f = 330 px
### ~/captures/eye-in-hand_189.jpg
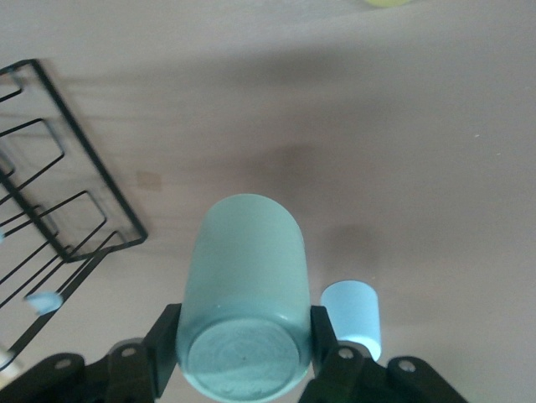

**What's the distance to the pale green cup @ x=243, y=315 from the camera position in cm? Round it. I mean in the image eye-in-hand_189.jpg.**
13 cm

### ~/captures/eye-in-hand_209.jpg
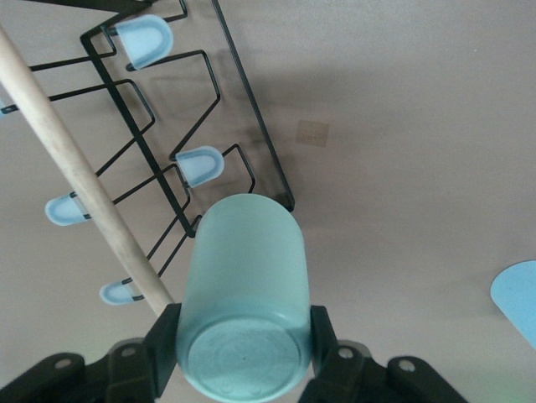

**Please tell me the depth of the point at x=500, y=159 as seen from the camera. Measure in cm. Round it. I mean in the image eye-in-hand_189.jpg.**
33 cm

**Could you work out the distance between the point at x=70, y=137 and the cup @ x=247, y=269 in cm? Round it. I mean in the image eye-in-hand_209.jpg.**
11 cm

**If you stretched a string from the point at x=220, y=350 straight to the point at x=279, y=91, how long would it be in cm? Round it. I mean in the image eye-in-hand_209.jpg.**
24 cm

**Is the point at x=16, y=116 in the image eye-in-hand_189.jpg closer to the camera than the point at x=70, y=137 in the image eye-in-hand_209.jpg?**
no

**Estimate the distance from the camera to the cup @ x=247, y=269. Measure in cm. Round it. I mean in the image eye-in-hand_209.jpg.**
14 cm

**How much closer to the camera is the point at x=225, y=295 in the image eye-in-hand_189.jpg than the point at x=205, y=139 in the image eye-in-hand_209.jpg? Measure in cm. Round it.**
20 cm

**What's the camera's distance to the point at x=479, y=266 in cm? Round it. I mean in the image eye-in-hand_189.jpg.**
39 cm

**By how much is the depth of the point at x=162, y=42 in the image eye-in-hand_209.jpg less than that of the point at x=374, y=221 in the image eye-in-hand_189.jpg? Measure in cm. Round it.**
22 cm

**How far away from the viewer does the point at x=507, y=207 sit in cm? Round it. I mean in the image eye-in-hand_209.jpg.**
32 cm

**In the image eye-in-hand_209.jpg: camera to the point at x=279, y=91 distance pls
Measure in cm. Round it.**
30 cm

